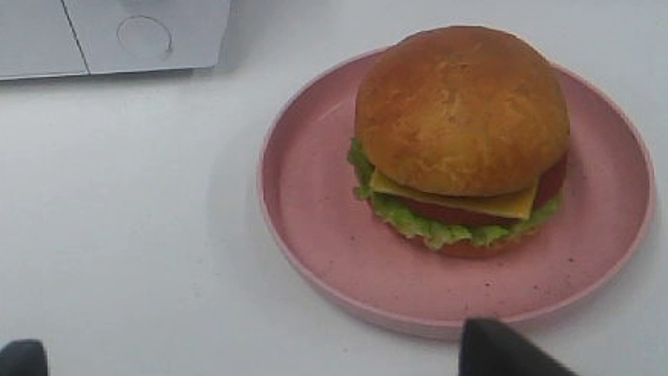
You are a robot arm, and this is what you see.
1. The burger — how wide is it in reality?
Around 10.4 centimeters, I'd say.
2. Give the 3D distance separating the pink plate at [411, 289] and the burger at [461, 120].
roughly 9.9 centimeters
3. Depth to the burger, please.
The camera is 36.0 centimeters from the burger.
